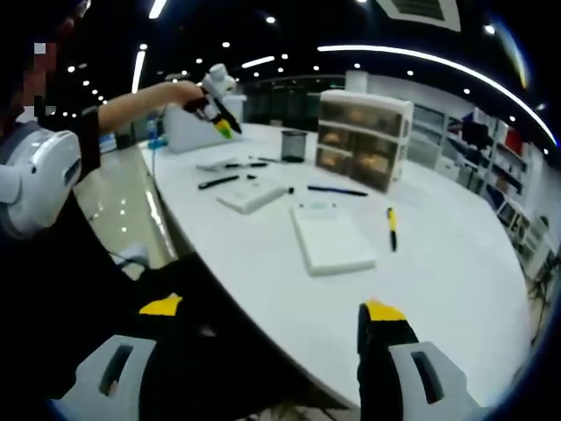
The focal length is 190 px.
* **the spot at pixel 284,139 to the spot at pixel 147,238 straight line (feet):** 5
* **farther of the spot at pixel 255,115 and the spot at pixel 259,155:** spot at pixel 255,115
* **farther from camera (the spot at pixel 284,139 vs the spot at pixel 156,254):** spot at pixel 156,254
* **the spot at pixel 147,238 or the spot at pixel 346,67 farther away:** spot at pixel 346,67
* **3D dist the spot at pixel 259,155 to the spot at pixel 346,67 (feet):** 18
* **measured distance the spot at pixel 255,115 to the spot at pixel 271,323 (feet):** 21
